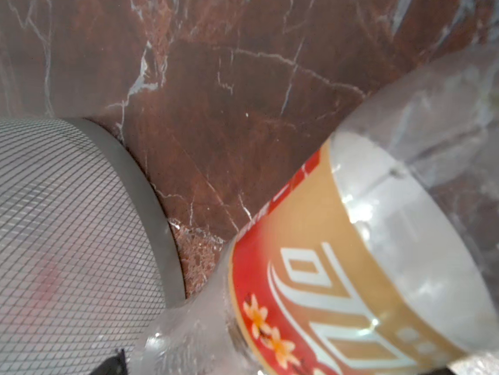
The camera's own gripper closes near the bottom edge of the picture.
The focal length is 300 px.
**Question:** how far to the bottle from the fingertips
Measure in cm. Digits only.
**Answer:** 5.5

